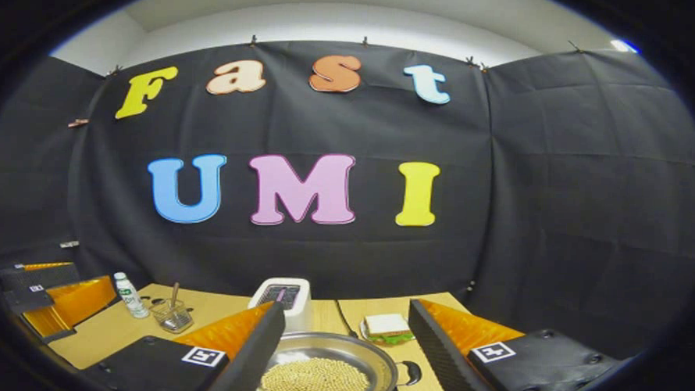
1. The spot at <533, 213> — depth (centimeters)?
67.8 centimeters
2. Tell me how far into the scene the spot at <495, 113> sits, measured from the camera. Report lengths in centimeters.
83.2 centimeters
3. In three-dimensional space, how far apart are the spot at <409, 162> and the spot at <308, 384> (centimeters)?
81.9 centimeters
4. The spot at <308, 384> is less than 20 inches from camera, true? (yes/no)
Yes
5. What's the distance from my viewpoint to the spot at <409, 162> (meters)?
0.844 meters
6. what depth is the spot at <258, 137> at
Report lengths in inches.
31.1 inches
